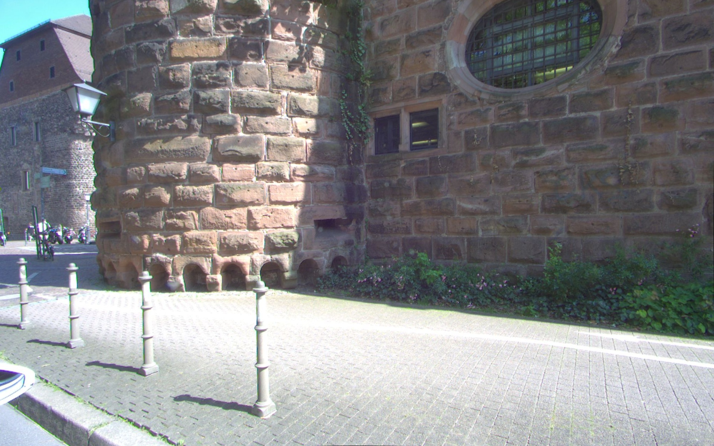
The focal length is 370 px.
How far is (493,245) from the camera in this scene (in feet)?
22.2

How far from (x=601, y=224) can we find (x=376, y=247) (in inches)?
163

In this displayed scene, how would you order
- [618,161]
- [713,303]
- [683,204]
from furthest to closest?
[618,161]
[683,204]
[713,303]

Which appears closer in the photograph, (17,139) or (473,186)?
(473,186)

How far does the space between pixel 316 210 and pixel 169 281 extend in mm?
3288

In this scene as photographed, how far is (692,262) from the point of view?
17.5 ft

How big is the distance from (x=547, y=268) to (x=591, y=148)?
7.09 ft

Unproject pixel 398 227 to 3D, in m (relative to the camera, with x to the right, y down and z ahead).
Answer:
(0.87, -0.05, 7.71)

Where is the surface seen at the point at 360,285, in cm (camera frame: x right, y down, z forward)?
(6, 102, 691)

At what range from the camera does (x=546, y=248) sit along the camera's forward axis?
20.8 ft

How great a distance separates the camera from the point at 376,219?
800 cm

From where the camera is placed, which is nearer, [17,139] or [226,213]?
[226,213]

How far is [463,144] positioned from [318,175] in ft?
9.39

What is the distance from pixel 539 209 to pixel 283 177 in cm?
467

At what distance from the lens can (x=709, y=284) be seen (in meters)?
5.12

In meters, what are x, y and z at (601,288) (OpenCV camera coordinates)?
(3.45, 0.79, 5.15)

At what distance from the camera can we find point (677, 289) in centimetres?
501

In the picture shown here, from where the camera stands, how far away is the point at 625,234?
18.9 feet

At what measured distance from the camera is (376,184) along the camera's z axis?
26.1 feet

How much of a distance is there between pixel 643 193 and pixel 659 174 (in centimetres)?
33

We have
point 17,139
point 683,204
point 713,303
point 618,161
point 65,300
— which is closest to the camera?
point 713,303

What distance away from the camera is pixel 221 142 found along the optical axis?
668 centimetres

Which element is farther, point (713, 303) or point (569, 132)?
point (569, 132)
